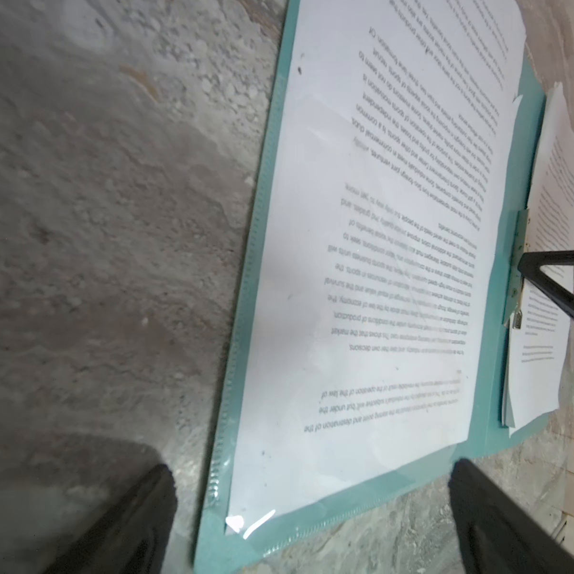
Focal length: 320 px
measured fingertip distance to the teal folder = 4.7 cm
